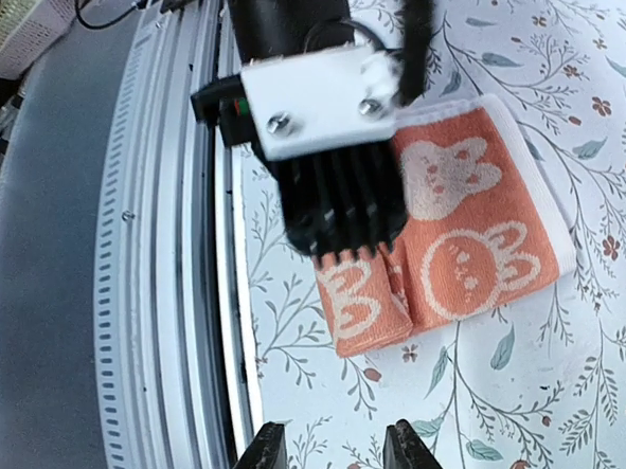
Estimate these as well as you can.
Query: Question for the scene: gripper goes 0.22 m ahead in its facing direction — is the towel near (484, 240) still beyond it?
[A] No
[B] Yes
Result: A
Query: Determine the lateral and vertical displacement of the end effector required to align it with the towel in the tool frame.
[A] right: 0.084 m and up: 0.013 m
[B] left: 0.084 m and up: 0.013 m
Result: A
